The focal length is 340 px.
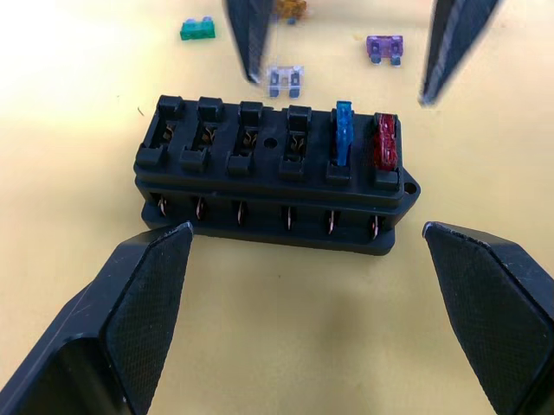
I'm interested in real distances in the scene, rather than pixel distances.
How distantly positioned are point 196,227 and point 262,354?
49 mm

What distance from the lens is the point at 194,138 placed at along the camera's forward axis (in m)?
0.120

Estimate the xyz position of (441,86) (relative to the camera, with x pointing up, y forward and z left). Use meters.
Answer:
(0.029, 0.084, -0.041)

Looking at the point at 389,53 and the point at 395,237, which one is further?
the point at 389,53

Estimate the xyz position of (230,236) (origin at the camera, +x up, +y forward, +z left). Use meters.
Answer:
(-0.013, 0.127, 0.017)

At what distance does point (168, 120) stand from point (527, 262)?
0.386 feet

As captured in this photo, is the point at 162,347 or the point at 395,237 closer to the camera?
the point at 162,347

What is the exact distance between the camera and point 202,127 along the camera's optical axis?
0.413ft

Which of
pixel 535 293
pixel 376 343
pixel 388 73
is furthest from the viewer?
pixel 388 73

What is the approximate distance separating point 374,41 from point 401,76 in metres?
0.023

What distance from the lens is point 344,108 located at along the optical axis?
10.9 cm

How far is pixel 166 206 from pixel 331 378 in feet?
0.265

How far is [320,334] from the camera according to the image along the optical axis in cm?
11.1

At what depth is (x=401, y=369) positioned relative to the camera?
104mm

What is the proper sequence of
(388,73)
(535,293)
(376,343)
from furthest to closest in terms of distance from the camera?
(388,73), (376,343), (535,293)

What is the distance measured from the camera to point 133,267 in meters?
0.068

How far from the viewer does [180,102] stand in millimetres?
125

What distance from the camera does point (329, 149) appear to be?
11.5cm

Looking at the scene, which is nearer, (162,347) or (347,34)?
(162,347)

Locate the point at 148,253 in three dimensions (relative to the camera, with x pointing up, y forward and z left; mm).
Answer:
(-11, 73, 27)

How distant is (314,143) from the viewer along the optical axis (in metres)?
0.117

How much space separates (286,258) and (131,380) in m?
0.072

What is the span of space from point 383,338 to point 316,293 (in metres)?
0.026
